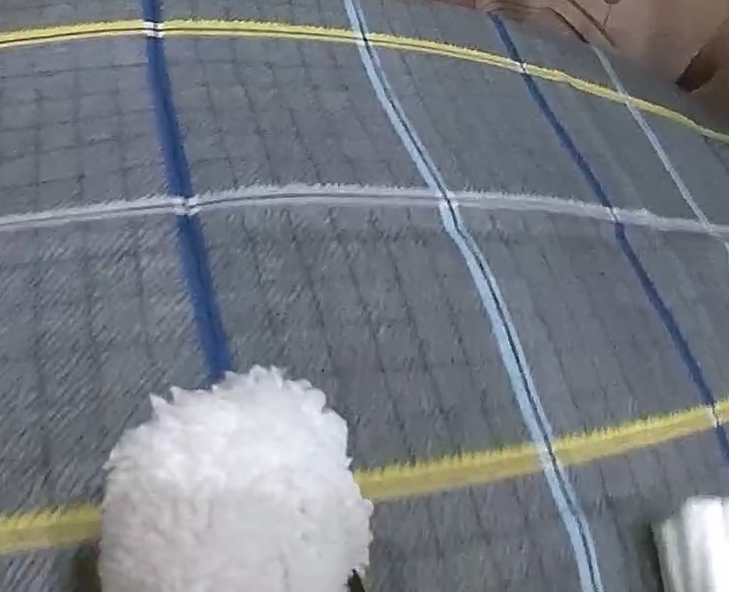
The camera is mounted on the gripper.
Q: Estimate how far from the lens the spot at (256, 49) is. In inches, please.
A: 10.4 inches.
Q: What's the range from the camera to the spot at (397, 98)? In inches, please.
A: 10.9 inches.
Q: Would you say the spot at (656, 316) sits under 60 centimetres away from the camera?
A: Yes.
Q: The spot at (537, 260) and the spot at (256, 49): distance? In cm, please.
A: 15.5 centimetres.
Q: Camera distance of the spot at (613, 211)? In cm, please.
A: 29.1 centimetres.
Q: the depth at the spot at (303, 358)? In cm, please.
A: 18.2 centimetres.
